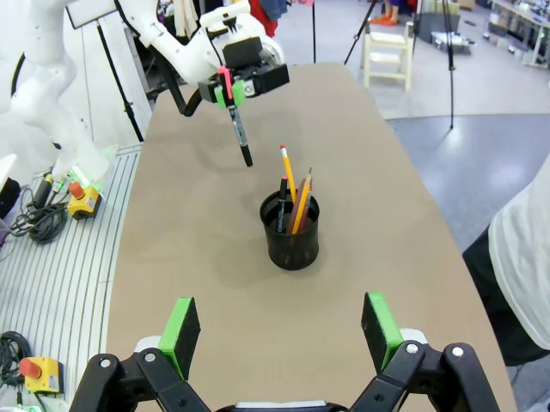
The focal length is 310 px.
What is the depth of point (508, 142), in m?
2.003
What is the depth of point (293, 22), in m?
3.884
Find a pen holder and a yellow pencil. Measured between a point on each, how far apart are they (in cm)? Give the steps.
Pen holder: pixel (293, 252), depth ≈ 44.4 cm
Yellow pencil: pixel (289, 172), depth ≈ 43.4 cm
Offset across the image ≈ 11.4 cm
Depth offset = 44.4 − 43.4 = 1.0 cm
Total distance = √(offset across the image² + depth offset²) = √(11.4² + 1.0²) = 11.4 cm
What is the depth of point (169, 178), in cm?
64.7
